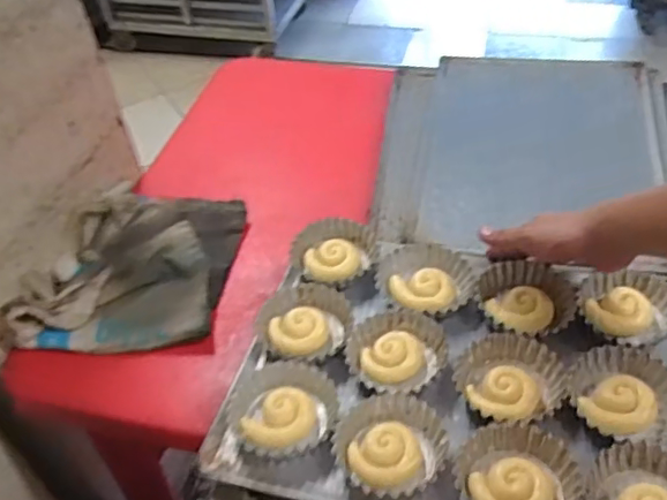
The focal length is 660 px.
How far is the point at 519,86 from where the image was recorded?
3.495 ft

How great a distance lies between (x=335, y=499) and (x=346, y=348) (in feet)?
0.480

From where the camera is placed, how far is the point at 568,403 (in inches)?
22.53

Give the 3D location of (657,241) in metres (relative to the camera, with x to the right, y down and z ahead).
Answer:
(0.259, -0.007, 0.527)

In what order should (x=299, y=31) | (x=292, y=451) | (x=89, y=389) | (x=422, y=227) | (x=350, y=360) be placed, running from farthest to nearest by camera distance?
1. (x=299, y=31)
2. (x=422, y=227)
3. (x=89, y=389)
4. (x=350, y=360)
5. (x=292, y=451)

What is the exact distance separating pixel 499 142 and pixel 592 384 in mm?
464

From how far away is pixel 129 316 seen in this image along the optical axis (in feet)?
2.592

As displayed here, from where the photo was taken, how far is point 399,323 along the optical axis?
685mm

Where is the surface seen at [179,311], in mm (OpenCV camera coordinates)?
(-183, 73, 781)

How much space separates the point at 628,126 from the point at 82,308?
791 mm

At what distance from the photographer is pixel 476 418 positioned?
1.890 feet

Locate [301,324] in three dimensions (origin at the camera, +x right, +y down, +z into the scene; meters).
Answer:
(-0.033, 0.076, 0.676)

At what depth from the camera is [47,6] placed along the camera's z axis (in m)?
0.779

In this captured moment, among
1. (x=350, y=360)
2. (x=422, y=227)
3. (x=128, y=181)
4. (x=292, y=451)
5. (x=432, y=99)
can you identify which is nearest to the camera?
(x=292, y=451)

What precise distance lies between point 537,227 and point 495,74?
0.557m

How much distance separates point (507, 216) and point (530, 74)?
34.1 cm

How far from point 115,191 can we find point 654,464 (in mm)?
742

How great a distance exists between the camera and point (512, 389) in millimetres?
599

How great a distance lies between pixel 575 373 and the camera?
0.610m

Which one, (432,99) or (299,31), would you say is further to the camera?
(299,31)

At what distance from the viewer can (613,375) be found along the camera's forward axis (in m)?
0.609

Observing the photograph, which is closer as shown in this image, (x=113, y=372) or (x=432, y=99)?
(x=113, y=372)

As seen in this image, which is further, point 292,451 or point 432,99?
point 432,99
